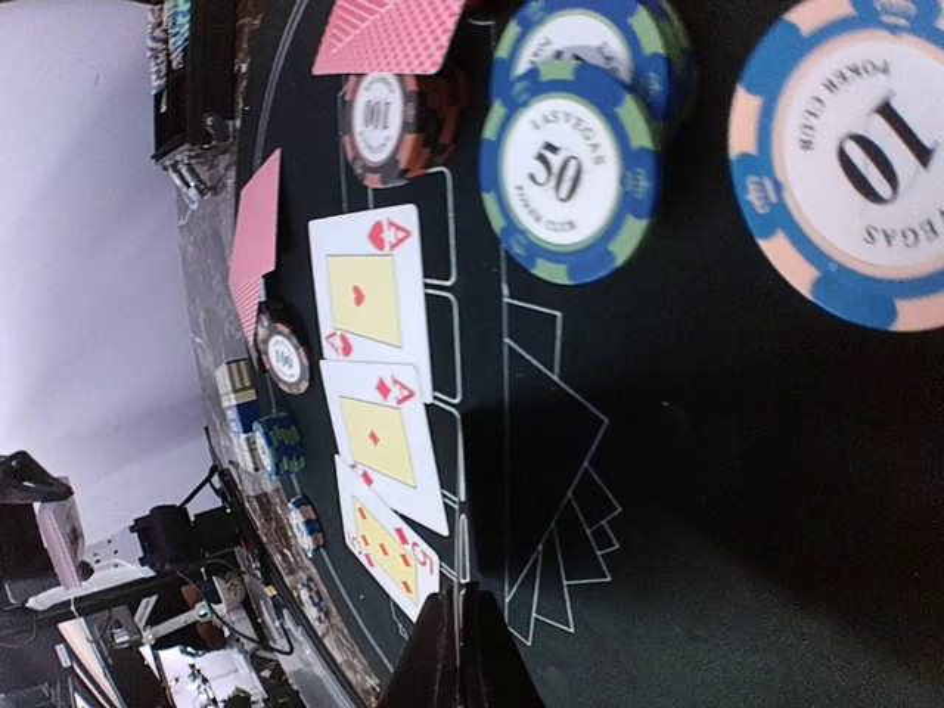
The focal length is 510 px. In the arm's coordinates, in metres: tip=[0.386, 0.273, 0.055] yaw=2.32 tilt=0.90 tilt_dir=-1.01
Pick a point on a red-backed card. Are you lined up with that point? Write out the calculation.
Red-backed card: at (372, 36)
Going straight down, the gripper lands at: (585, 534)
Error right in the image ≈ -0.063 m
Error up in the image ≈ 0.125 m
Image right, in the arm's axes = (cos(yaw), sin(yaw)) = (cos(2.32), sin(2.32)) = (-0.681, 0.732)
Image up, in the arm's axes = (-sin(yaw), cos(yaw)) = (-0.732, -0.681)
Move = error right * image right + error up * image up = -0.063 * (-0.681, 0.732) + 0.125 * (-0.732, -0.681) = (-0.049, -0.131) m
Goal = tip + move = (0.386, 0.273) + (-0.049, -0.131) = (0.337, 0.142) m
Length of the move = sqrt((-0.049)^2 + (-0.131)^2) = 0.140 m
Lined up (within 0.02 m)? 0.140 >= 0.02, so no
